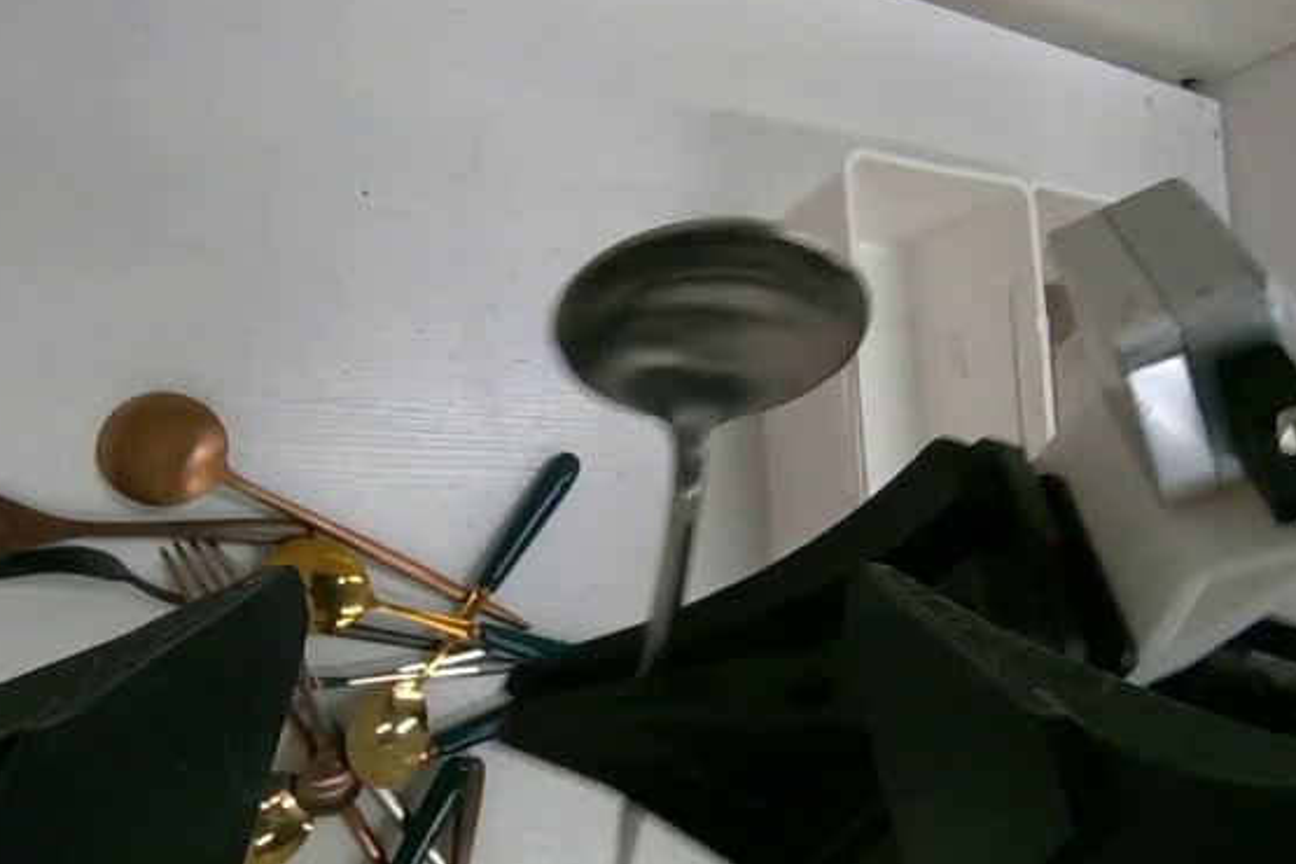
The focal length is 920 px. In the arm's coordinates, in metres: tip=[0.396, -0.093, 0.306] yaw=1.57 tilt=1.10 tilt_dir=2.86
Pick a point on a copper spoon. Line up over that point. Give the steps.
Copper spoon: pixel (164, 447)
Going straight down, the gripper lands at: (284, 603)
Error right in the picture ≈ -0.052 m
Error up in the picture ≈ 0.064 m
Picture right, in the arm's axes = (cos(yaw), sin(yaw)) = (cos(1.57), sin(1.57)) = (0.001, 1.000)
Picture up, in the arm's axes = (-sin(yaw), cos(yaw)) = (-1.000, 0.001)
Move = error right × picture right + error up × picture up = -0.052 × (0.001, 1.000) + 0.064 × (-1.000, 0.001) = (-0.064, -0.052) m
Target = tip + move = (0.396, -0.093) + (-0.064, -0.052) = (0.332, -0.145) m
Length of the move = √((-0.064)² + (-0.052)²) = 0.082 m
Lined up before the move (within 0.02 m)? 0.082 ≥ 0.02, so no
